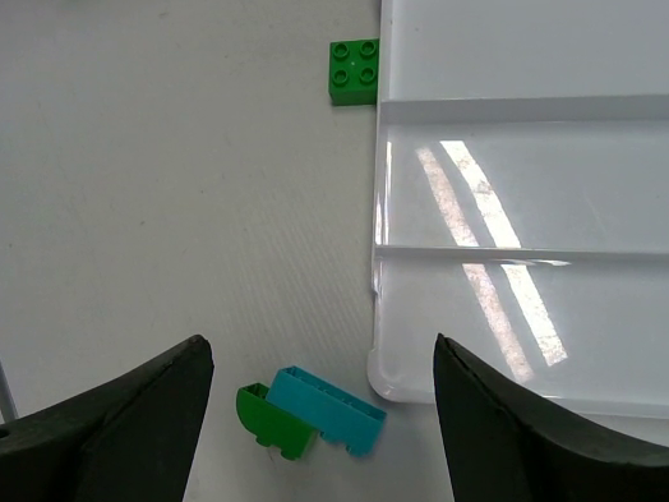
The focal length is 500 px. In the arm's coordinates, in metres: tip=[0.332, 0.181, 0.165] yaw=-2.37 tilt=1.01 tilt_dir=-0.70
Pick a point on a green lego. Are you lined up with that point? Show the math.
Green lego: pixel (355, 59)
Where the gripper would land if lowered vertically: (370, 350)
Gap right in the image ≈ -0.007 m
Gap up in the image ≈ 0.170 m
Image right, in the arm's axes = (cos(yaw), sin(yaw)) = (cos(-2.37), sin(-2.37)) = (-0.717, -0.697)
Image up, in the arm's axes = (-sin(yaw), cos(yaw)) = (0.697, -0.717)
Move = gap right × image right + gap up × image up = -0.007 × (-0.717, -0.697) + 0.170 × (0.697, -0.717) = (0.124, -0.117) m
Goal = tip + move = (0.332, 0.181) + (0.124, -0.117) = (0.456, 0.064) m
Length of the move = √(0.124² + (-0.117)²) = 0.170 m
Lined up (within 0.02 m)? 0.170 ≥ 0.02, so no
